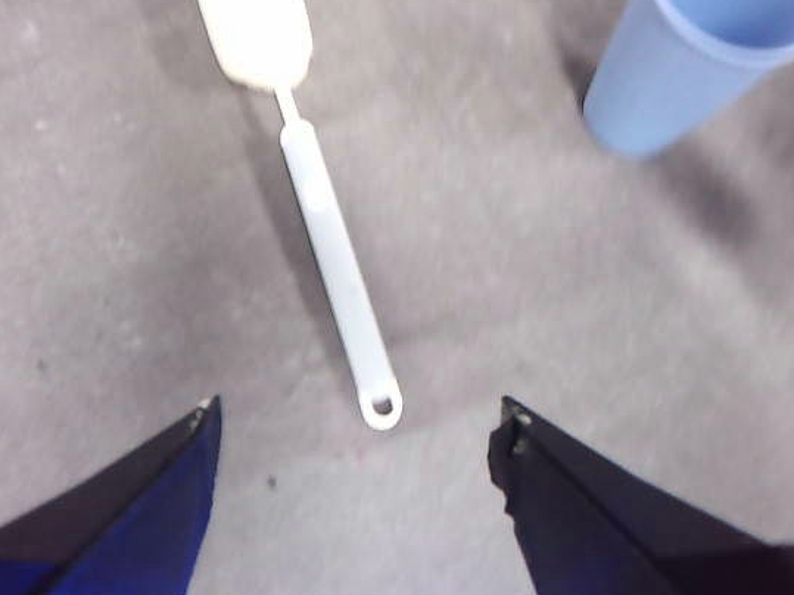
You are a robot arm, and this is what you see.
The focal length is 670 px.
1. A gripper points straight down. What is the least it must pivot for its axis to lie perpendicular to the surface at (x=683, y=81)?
83°
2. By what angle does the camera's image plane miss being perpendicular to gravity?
22°
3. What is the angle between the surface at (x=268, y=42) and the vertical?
52°
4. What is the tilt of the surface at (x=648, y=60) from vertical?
6°
